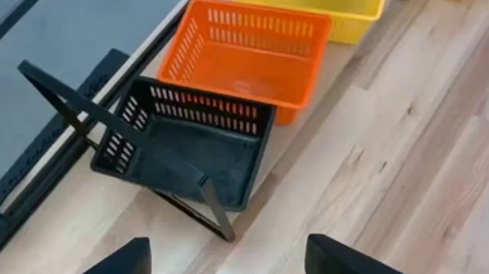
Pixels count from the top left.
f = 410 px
Relative to my fingertips, how far to the side is the red-orange basket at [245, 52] (centimetres)? -> Right: 5.4 cm.
In image space from the wrist cam, does the gripper go up or down toward the red-orange basket? -> Up.
How much further along its pointing direction must the tool tip go to reach the level of the red-orange basket (centimetres)? -> Approx. 40.7 cm.
